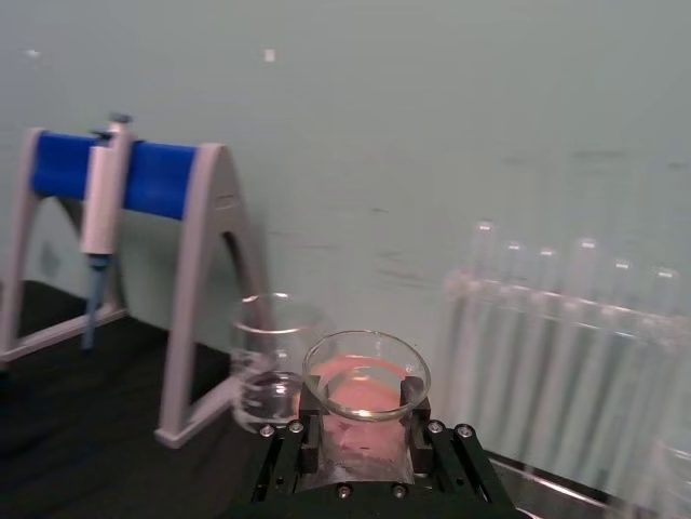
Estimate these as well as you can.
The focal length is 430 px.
Please identify which of the spot at pixel <149, 410> and the spot at pixel <672, 198> is nearest the camera. Format: JSON

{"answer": "spot at pixel <672, 198>"}

Compute the depth of the spot at pixel <392, 420> in camera coordinates. Answer in inches. Format: JSON

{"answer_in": 5.5}

So how much further back is the spot at pixel <228, 261> than the spot at pixel <188, 304>, then? Answer in inches. Format: JSON

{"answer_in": 5.7}

